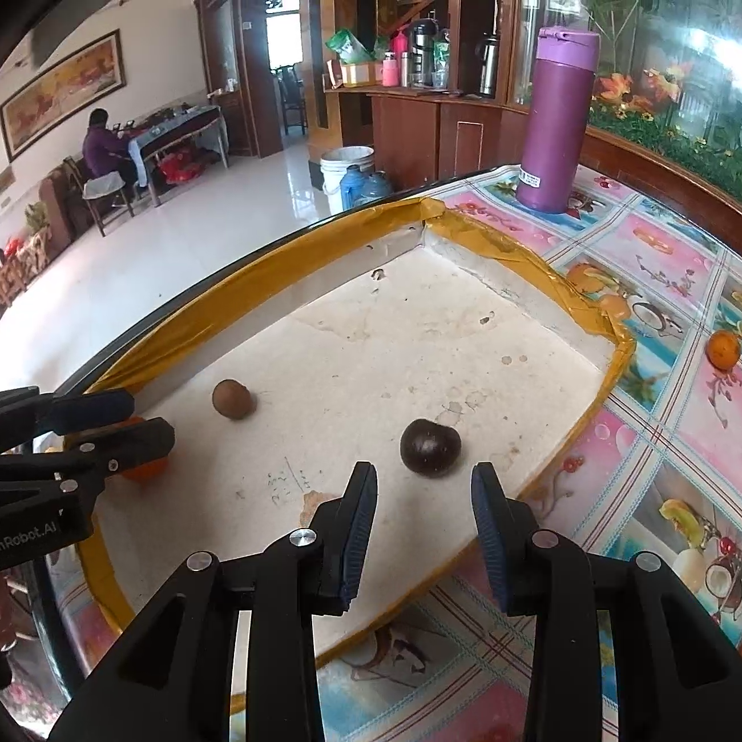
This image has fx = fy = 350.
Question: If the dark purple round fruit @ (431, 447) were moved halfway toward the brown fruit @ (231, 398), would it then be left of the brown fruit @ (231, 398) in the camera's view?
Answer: no

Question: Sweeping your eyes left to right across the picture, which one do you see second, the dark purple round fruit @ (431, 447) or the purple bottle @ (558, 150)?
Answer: the purple bottle

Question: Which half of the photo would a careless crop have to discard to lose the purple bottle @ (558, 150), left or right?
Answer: right

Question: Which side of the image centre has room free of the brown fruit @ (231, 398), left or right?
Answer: right

